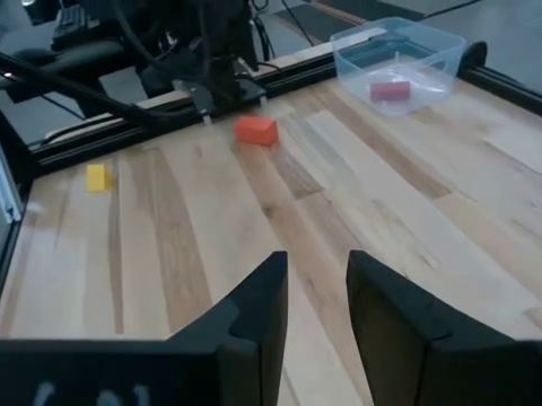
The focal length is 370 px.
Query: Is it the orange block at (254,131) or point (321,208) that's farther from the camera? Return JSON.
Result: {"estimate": "orange block at (254,131)"}
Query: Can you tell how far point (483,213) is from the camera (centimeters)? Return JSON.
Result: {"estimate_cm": 38.0}
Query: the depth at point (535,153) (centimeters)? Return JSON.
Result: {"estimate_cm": 43.3}
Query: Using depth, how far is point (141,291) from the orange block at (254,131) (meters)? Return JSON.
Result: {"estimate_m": 0.283}
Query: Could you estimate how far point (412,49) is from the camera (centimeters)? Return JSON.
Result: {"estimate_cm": 64.8}
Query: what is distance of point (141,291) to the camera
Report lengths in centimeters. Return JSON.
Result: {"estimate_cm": 39.4}
